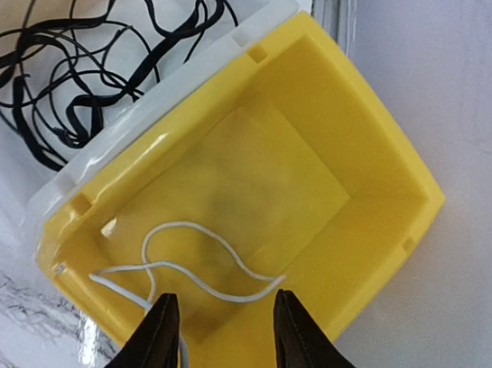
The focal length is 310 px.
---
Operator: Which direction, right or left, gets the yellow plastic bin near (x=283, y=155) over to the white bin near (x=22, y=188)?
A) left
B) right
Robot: A
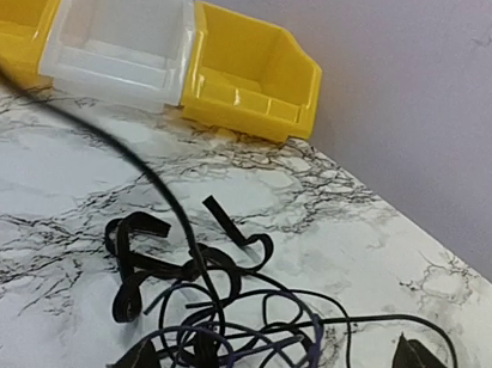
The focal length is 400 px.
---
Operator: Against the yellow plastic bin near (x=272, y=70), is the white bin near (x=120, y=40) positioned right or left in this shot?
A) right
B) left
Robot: B
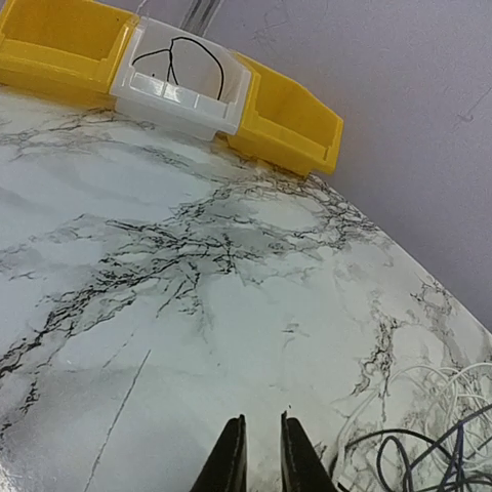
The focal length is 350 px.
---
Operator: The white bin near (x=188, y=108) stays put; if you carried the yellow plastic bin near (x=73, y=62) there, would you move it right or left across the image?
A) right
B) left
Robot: A
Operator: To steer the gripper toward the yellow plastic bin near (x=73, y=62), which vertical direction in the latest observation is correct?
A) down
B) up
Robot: B
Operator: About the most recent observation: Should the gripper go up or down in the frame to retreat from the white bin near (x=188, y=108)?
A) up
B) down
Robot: B
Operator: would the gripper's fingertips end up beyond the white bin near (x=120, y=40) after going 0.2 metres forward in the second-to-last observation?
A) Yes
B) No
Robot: B
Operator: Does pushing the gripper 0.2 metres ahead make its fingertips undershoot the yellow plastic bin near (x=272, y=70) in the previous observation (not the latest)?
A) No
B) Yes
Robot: B
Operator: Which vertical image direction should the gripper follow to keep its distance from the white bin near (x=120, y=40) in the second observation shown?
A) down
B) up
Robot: A
